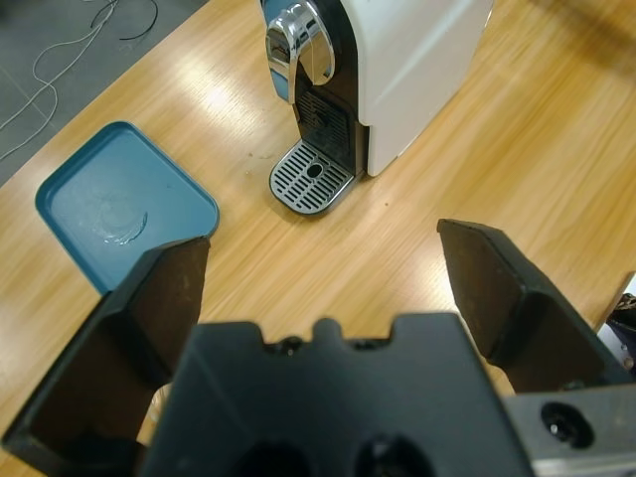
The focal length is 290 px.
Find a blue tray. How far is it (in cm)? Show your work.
Pixel: (117, 201)
Edge pixels: (68, 251), (176, 166)
Apparent size = sqrt((176 - 68)^2 + (251 - 166)^2) = 137 px
True size ≈ 17.2 cm
Depth = focal length * true size / apparent size = 290 * 17.2 / 137 = 36.4 cm
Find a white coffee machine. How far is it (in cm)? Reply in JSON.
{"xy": [368, 70], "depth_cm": 20.1}
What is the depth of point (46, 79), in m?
1.556
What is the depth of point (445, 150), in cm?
35.8
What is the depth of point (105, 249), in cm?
36.7
